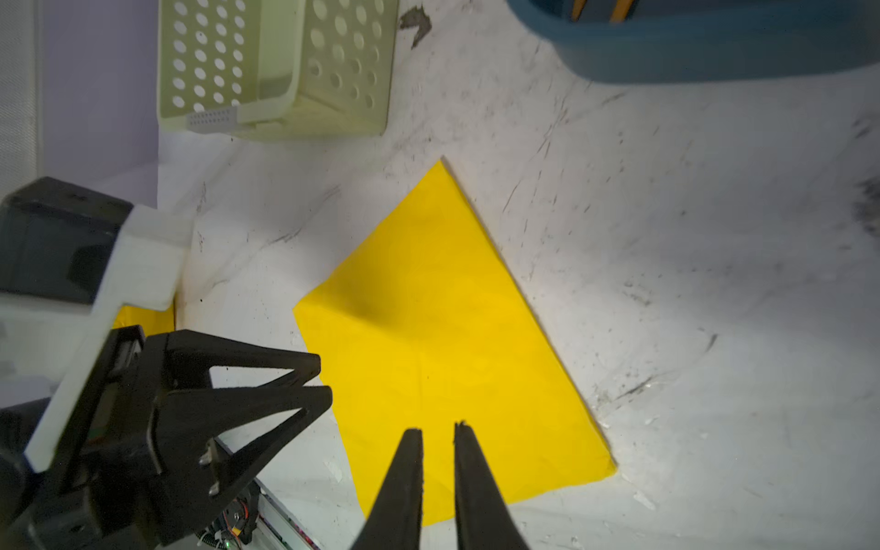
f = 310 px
Input: Determine the axial distance between the fingertips and the blue bin at pixel 679,56. Roughly is fine. Tell me briefly.
Output: Estimated 74 mm.
Input: Is the green basket at pixel 273,69 on the left or right of the gripper as seen in the photo? Tell me briefly.
Output: Left, that's it.
Input: From the end effector's own viewpoint, up or down to point at the blue bin at pixel 679,56? Tell me briefly.
Output: Needs to go up.
Input: how far ahead along the gripper direction is the green basket at pixel 273,69
Roughly is fine. Tell me briefly.
Output: Approx. 305 mm.
Input: How far left/right must the TCP travel to sit in line with the blue bin at pixel 679,56? Roughly is fine. Reply in plain English.
Output: 94 mm to the right to line up with the blue bin at pixel 679,56.
